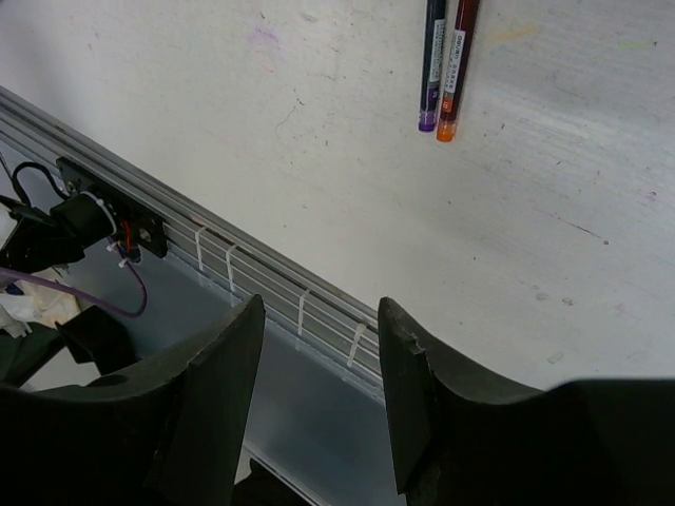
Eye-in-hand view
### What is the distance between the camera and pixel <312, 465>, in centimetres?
69.0 cm

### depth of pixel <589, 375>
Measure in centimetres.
27.9 cm

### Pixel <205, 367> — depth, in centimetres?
8.6 cm

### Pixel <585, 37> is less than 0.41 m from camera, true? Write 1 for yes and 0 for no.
1

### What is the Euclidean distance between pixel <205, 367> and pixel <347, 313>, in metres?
0.318 m

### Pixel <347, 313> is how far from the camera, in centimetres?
40.0 cm

